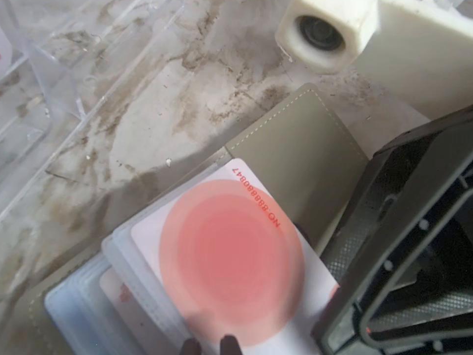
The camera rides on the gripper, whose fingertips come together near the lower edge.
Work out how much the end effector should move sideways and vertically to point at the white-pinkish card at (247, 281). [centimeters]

1.2 centimetres right / 0.7 centimetres up.

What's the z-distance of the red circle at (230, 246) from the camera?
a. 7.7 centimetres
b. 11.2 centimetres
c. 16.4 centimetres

b

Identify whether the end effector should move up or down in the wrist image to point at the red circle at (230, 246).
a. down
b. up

b

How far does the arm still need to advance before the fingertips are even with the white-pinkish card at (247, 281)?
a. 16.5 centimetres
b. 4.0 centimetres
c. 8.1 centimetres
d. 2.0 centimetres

d

